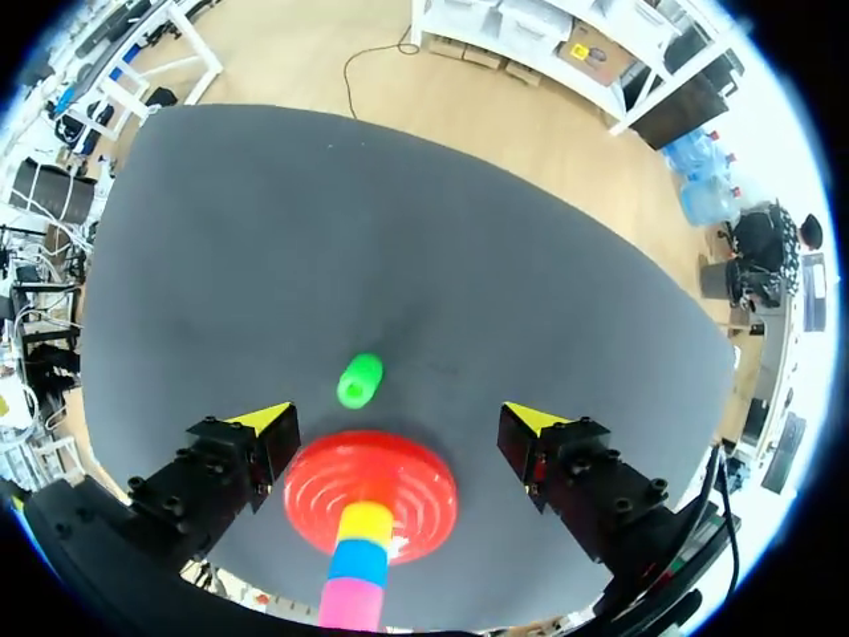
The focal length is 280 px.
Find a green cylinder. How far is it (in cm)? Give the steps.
Position in the image: (361, 378)
Opposite edges: (344, 370), (376, 391)
Span in the image = √((376 - 344)² + (391 - 370)²) = 38 px
Actual span ≈ 2.6 cm
Depth = focal length · actual span / span in the image = 280 · 2.6 / 38 = 19.2 cm
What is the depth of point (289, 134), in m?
0.222
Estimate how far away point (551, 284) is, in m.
0.231
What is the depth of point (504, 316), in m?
0.230
